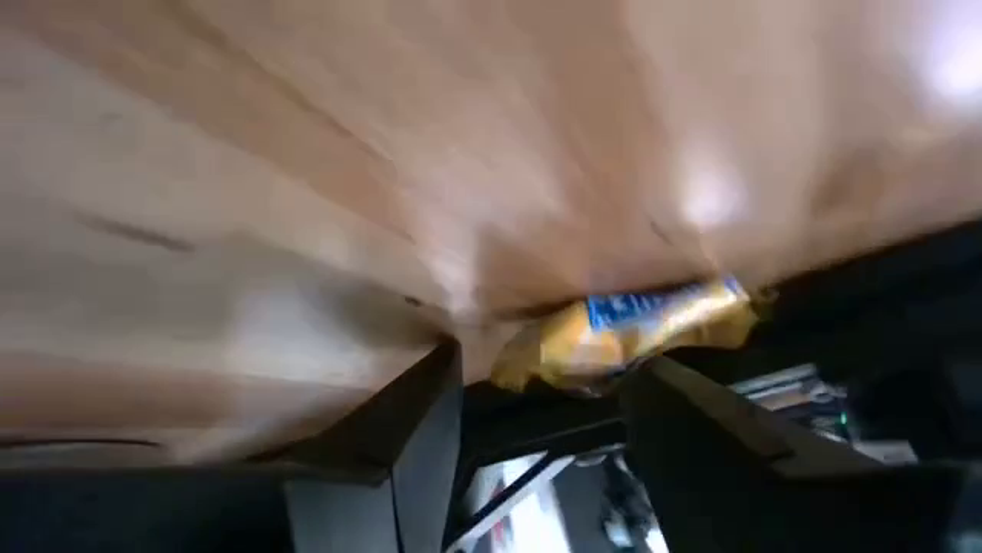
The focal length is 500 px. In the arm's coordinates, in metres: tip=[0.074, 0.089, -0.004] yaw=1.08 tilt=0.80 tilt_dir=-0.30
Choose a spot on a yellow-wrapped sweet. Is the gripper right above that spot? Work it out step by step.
Yellow-wrapped sweet: pixel (629, 338)
Spot straight below the gripper: (538, 320)
Offset right in the image ~ 0.015 m
Offset up in the image ~ 0.012 m, after correcting for the viewing angle (in raw pixels, the point is below the landing spot)
Image right, in the arm's axes = (cos(yaw), sin(yaw)) = (cos(1.08), sin(1.08)) = (0.471, 0.882)
Image up, in the arm's axes = (-sin(yaw), cos(yaw)) = (-0.882, 0.471)
Move = offset right * image right + offset up * image up = 0.015 * (0.471, 0.882) + 0.012 * (-0.882, 0.471) = (-0.004, 0.019) m
Target = tip + move = (0.074, 0.089) + (-0.004, 0.019) = (0.070, 0.108) m
Distance to move = sqrt((-0.004)**2 + 0.019**2) = 0.019 m
Lined up (within 0.02 m)? 0.019 < 0.02, so yes
